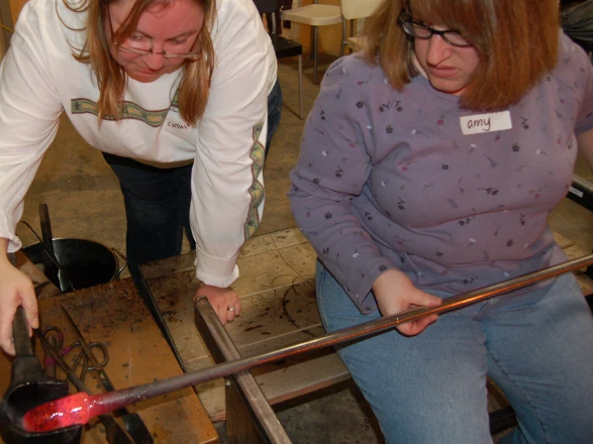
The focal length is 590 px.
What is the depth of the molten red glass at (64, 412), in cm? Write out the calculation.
Endpoints: (21, 424), (93, 405)
Real size: about 11.6 cm
Size in the image = sqrt((93 - 21)^2 + (424 - 405)^2) = 74 px
Distance from the camera = focal length * real size / size in the image = 590 * 11.6 / 74 = 92.5 cm
